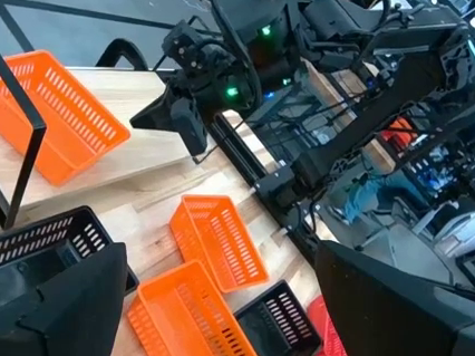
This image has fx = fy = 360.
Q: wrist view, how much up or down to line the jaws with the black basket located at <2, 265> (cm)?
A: down 13.6
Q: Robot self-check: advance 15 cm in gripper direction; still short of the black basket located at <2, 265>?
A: Yep.
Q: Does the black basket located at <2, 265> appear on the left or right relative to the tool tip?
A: left
